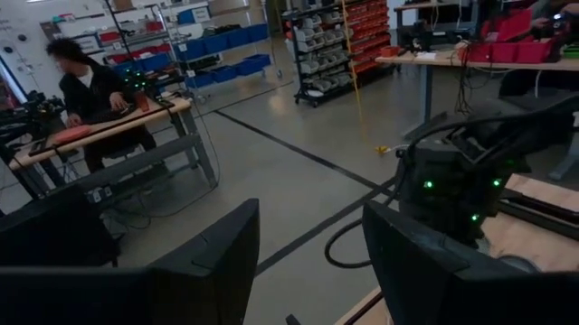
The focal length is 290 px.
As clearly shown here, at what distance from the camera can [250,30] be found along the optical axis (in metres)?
5.015

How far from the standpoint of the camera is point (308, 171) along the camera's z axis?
9.083ft

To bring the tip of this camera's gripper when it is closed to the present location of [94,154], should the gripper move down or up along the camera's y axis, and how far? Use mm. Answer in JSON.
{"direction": "up", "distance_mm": 98}

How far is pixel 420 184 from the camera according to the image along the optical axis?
35.6 centimetres

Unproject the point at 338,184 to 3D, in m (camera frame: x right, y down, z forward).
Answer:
(0.404, 0.166, 2.499)

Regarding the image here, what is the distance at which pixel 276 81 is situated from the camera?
5.831 metres

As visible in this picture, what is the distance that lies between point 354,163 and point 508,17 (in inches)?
64.92

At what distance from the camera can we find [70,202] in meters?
1.878

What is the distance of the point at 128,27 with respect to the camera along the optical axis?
4.423 metres

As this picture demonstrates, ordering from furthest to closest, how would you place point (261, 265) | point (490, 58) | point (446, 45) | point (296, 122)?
point (296, 122) > point (446, 45) > point (490, 58) > point (261, 265)

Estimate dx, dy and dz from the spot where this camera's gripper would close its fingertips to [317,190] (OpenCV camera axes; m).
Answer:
(0.207, 0.199, 2.368)

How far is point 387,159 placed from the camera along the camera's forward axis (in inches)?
106.56

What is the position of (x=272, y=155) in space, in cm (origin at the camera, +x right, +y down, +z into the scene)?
(-20.1, -10.2, 317.8)

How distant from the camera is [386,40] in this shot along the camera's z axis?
4.539 m

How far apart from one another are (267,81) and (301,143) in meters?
3.042

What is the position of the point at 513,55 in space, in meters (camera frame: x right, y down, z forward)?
(1.628, -0.806, 2.123)

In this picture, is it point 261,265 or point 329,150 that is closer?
point 261,265

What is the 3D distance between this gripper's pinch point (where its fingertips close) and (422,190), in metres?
0.291

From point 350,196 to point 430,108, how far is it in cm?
146.8

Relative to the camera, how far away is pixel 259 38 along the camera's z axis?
5118 mm

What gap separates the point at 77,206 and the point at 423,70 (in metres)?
3.133

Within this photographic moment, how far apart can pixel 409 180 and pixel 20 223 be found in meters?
2.235

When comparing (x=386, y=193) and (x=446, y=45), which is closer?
(x=386, y=193)

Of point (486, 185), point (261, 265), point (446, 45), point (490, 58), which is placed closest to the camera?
point (486, 185)

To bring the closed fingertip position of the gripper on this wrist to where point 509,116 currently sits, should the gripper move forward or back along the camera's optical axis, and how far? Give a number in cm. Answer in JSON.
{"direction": "forward", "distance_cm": 20.8}

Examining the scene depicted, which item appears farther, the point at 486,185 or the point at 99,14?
the point at 99,14

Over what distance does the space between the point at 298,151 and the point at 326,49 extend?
7.615 feet
